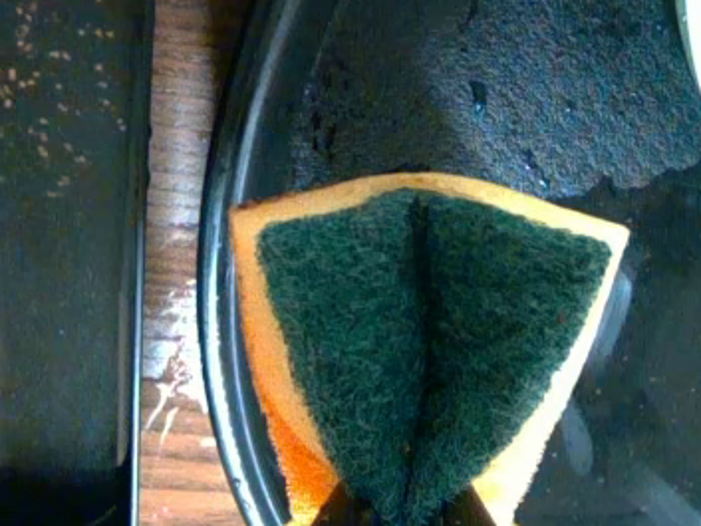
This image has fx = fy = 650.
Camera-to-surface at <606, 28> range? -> The surface at <606, 28> sits about 14.0 cm away.
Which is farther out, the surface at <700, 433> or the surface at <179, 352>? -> I think the surface at <700, 433>.
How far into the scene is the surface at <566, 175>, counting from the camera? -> Approximately 15.2 cm.
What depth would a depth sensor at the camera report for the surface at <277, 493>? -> The camera is 16.2 cm from the surface at <277, 493>.
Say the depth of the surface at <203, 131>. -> About 14.2 cm.
